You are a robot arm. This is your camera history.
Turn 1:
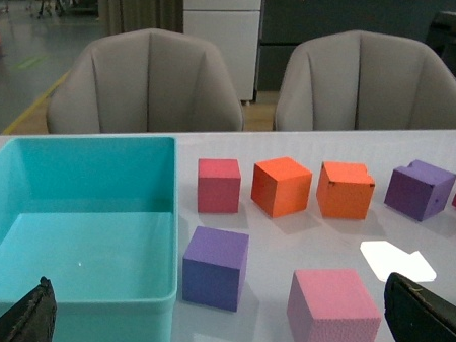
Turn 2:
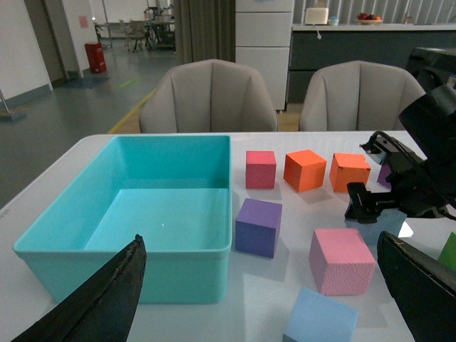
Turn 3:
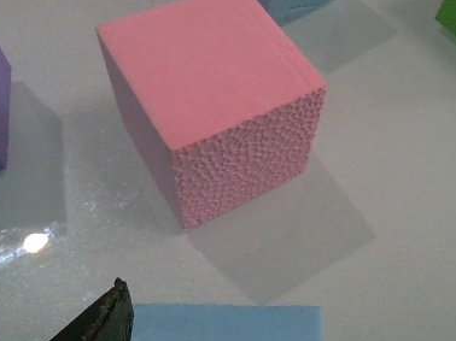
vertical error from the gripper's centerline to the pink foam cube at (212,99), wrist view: up: 14 millimeters
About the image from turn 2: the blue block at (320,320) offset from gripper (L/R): right: 82 millimeters
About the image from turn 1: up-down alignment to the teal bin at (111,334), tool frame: down: 185 millimeters
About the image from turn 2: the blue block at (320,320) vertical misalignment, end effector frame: down: 190 millimeters
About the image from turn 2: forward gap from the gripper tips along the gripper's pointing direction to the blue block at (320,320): 89 millimeters
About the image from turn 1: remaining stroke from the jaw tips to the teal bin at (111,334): 141 millimeters
